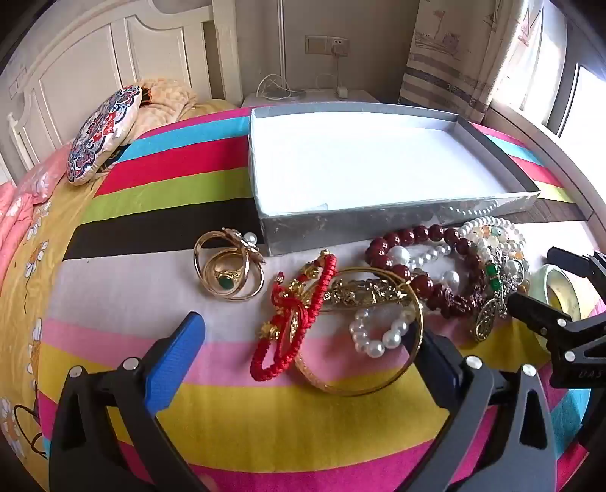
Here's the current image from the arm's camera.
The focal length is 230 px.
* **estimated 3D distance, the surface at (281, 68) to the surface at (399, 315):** 94.2 centimeters
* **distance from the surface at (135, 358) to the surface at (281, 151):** 19.9 centimeters
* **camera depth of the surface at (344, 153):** 20.6 centimeters
